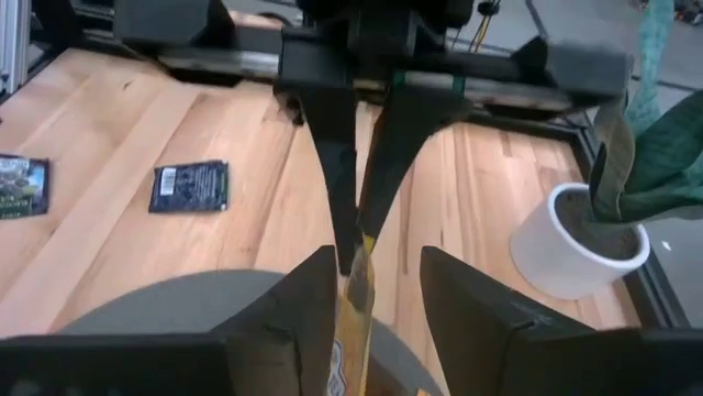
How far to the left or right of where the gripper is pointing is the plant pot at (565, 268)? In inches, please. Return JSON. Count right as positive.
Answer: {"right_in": 7.4}
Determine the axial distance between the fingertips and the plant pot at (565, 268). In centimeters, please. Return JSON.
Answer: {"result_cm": 18.5}
